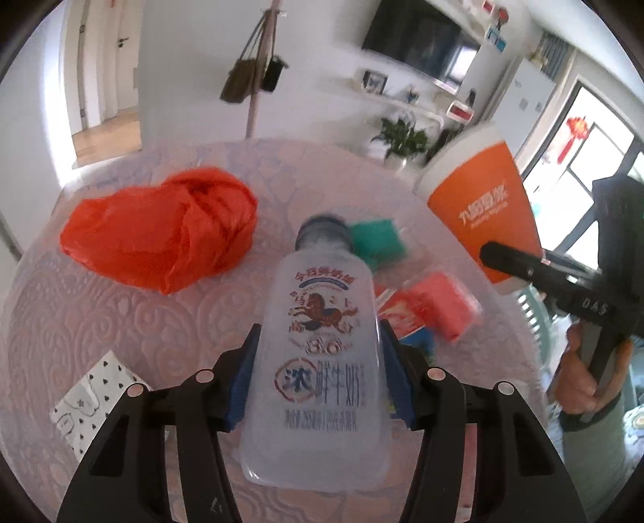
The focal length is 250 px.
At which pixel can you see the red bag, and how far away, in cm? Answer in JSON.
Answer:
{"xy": [161, 233], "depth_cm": 11.5}

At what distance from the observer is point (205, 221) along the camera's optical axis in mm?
129

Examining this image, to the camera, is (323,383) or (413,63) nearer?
(323,383)

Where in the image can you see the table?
(81,314)

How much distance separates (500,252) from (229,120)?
158.8 centimetres

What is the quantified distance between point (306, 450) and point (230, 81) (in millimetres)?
1302

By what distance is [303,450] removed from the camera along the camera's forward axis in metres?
0.062

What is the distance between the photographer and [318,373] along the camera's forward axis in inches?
3.22

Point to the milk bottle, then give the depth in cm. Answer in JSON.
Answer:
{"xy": [318, 342], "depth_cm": 9.1}

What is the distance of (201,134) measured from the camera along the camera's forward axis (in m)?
1.256

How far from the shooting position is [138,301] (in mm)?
131

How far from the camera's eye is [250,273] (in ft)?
0.548

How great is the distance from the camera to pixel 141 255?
0.107 m

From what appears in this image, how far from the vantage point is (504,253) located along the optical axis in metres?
0.130

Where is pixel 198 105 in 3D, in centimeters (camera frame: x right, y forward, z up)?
(-71.7, 108.9, 93.8)

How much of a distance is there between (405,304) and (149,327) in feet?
0.558

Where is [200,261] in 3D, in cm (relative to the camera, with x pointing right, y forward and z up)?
(-6.8, 12.8, 0.3)

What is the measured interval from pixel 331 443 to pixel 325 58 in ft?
5.603

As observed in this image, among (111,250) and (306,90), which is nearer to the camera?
(111,250)

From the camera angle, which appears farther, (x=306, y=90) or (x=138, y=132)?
(x=138, y=132)
